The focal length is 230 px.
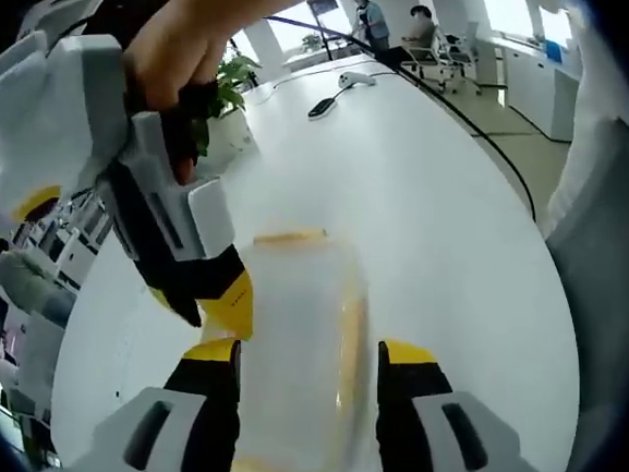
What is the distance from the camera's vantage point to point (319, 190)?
0.333 metres

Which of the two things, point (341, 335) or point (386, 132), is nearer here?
point (341, 335)

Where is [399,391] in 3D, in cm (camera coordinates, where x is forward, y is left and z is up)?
(6.7, -3.2, -5.8)

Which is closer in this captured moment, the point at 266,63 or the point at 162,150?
the point at 162,150

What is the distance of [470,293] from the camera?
0.169 meters

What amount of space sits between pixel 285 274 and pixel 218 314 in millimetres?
146

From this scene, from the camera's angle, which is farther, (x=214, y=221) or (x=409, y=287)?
(x=409, y=287)

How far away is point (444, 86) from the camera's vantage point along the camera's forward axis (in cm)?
229.1

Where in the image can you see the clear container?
(298, 347)

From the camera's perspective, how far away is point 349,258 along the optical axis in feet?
0.791

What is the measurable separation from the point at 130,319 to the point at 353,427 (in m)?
0.400

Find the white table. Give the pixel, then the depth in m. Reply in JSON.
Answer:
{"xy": [455, 238], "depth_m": 0.210}

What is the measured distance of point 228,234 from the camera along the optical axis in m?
0.092

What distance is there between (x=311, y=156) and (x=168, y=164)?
362mm

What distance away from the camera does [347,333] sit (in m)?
0.191

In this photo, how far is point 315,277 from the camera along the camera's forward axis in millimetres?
240

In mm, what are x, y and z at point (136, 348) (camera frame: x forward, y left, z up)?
(251, 281, -179)

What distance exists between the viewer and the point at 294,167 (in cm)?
40.2

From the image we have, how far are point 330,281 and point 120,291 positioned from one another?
0.475m
